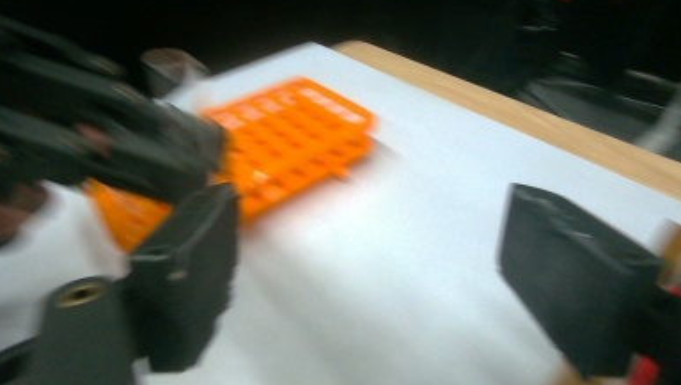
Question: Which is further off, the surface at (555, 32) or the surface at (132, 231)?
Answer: The surface at (555, 32).

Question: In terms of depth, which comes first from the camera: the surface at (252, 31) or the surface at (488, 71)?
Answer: The surface at (252, 31).

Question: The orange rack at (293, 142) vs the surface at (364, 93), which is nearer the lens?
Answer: The orange rack at (293, 142).

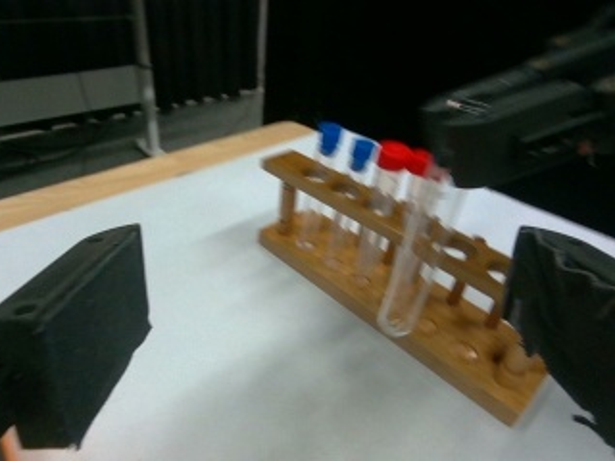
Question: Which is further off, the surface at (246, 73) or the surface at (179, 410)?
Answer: The surface at (246, 73).

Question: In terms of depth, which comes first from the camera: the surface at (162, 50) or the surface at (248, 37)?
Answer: The surface at (162, 50).

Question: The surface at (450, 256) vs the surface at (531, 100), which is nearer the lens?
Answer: The surface at (531, 100).

